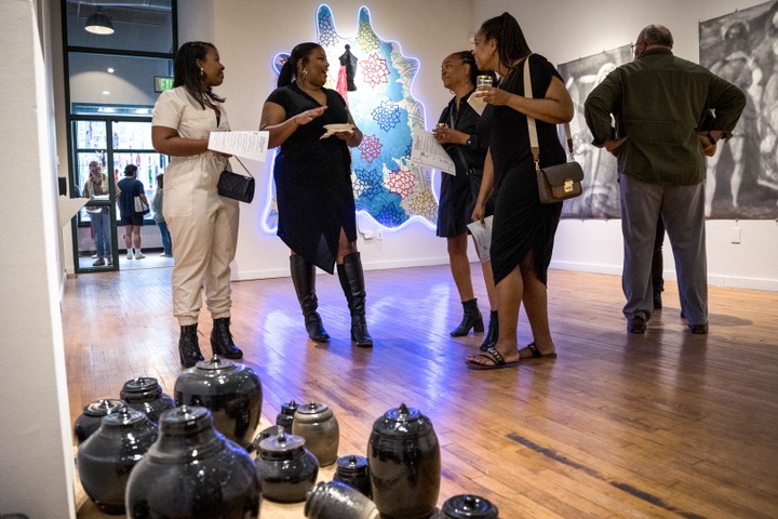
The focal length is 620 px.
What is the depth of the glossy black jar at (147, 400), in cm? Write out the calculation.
Edge pixels: (127, 381), (169, 409)
Real span ≈ 10.3 cm
Span in the image = sqrt((169 - 127)^2 + (409 - 381)^2) = 50 px
Distance = focal length * real span / span in the image = 620 * 10.3 / 50 = 127.7 cm
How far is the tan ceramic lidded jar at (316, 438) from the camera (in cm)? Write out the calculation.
Edge pixels: (320, 402), (320, 466)
Real span ≈ 13.4 cm
Span in the image = 466 - 402 = 64 px
Distance = focal length * real span / span in the image = 620 * 13.4 / 64 = 129.8 cm
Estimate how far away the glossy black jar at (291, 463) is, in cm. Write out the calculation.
Edge pixels: (284, 432), (284, 503)
Real span ≈ 12.7 cm
Span in the image = 503 - 432 = 71 px
Distance = focal length * real span / span in the image = 620 * 12.7 / 71 = 110.9 cm
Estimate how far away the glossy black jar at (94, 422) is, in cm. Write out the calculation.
Edge pixels: (76, 441), (120, 399)
Real span ≈ 11.9 cm
Span in the image = sqrt((120 - 76)^2 + (441 - 399)^2) = 61 px
Distance = focal length * real span / span in the image = 620 * 11.9 / 61 = 121.0 cm
